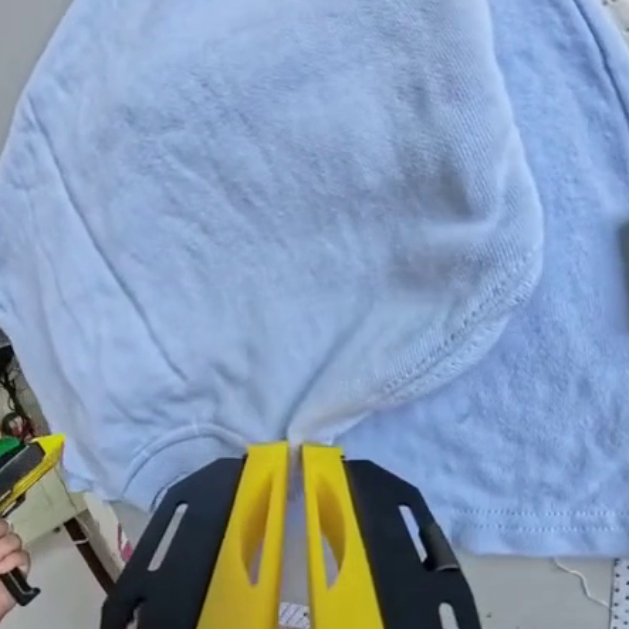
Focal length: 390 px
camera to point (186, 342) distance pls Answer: 25.7 centimeters
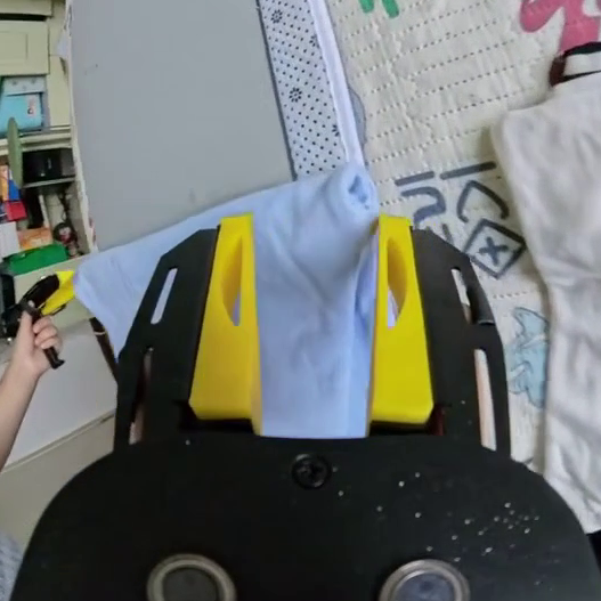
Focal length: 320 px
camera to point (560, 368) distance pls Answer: 18.5 centimeters
